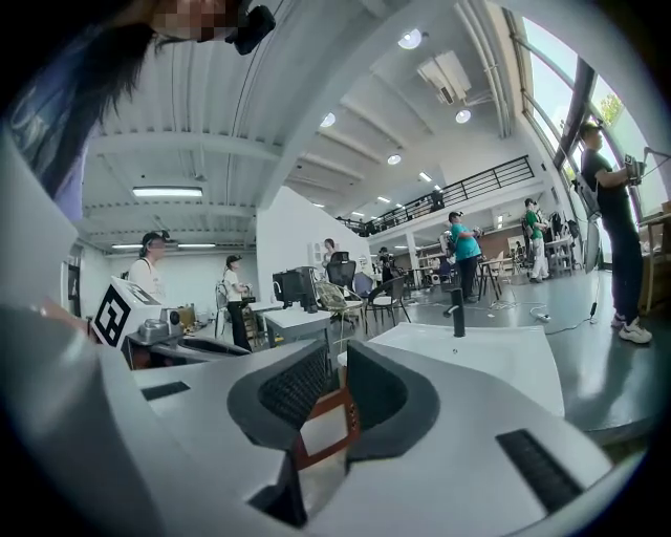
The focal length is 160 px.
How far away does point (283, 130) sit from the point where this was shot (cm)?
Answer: ~159.1 cm
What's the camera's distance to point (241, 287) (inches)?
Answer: ~89.4 in
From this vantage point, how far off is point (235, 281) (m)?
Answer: ~2.222 m
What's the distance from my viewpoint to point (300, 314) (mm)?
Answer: ~1392 mm
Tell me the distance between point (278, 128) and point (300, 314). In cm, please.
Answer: ~217.1 cm
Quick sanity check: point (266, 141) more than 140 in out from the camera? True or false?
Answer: False
